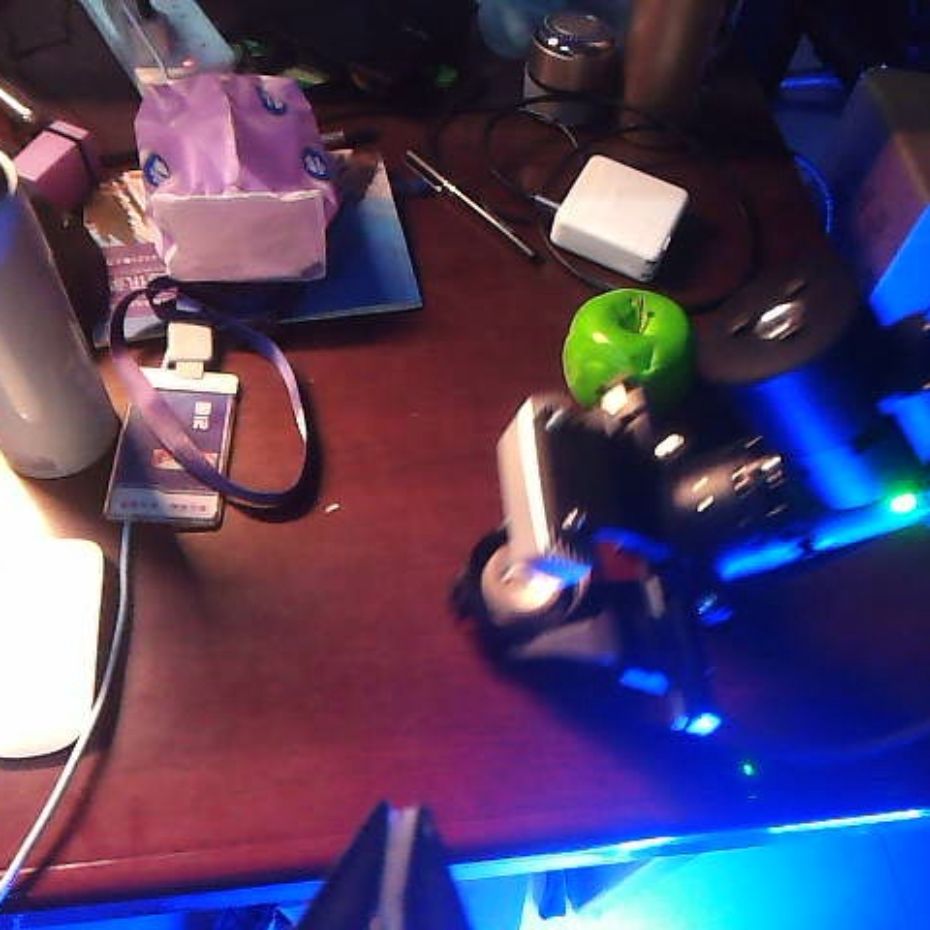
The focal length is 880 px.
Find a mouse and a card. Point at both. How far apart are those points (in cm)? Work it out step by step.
Mouse: at (35, 650), depth ≈ 43.6 cm
Card: at (177, 454), depth ≈ 50.6 cm
Offset in the image plane ≈ 10.8 cm
Depth offset = 50.6 - 43.6 = 7.0 cm
Straight-line distance = √(offset in the image plane² + depth offset²) = √(10.8² + 7.0²) = 12.9 cm
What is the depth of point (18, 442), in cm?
47.3
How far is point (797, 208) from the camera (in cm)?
69.1
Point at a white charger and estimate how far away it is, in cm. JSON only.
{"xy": [617, 216], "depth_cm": 62.2}
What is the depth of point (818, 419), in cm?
31.0
